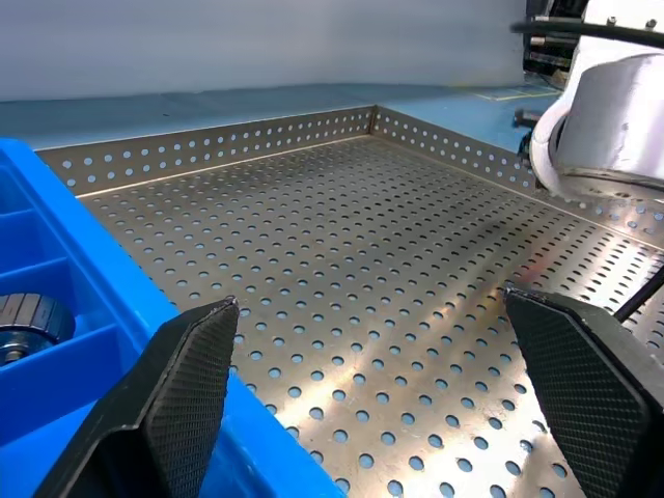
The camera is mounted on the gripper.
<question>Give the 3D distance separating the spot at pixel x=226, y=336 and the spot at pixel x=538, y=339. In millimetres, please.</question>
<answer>72mm</answer>
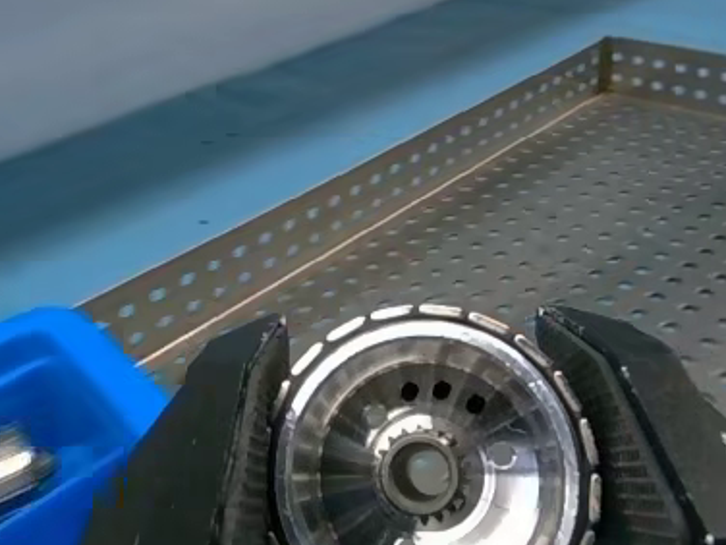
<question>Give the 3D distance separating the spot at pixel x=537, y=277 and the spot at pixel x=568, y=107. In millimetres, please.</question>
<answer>190mm</answer>
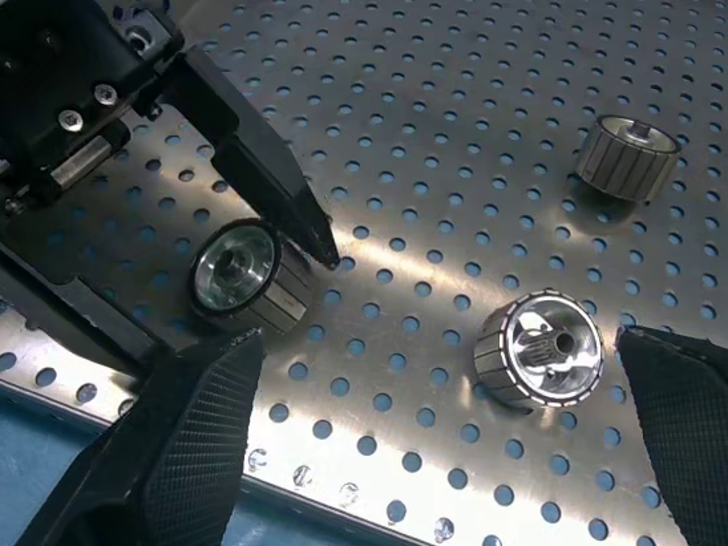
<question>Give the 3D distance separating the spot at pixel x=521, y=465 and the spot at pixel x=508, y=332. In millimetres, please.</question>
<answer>47mm</answer>
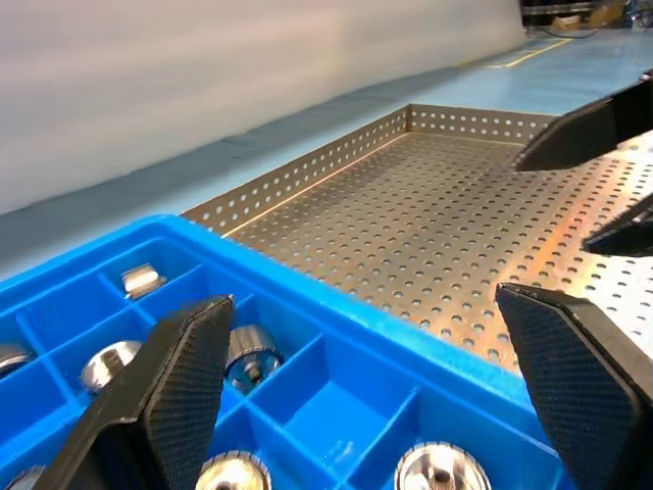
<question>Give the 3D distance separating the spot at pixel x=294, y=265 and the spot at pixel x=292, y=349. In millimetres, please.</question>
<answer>108mm</answer>
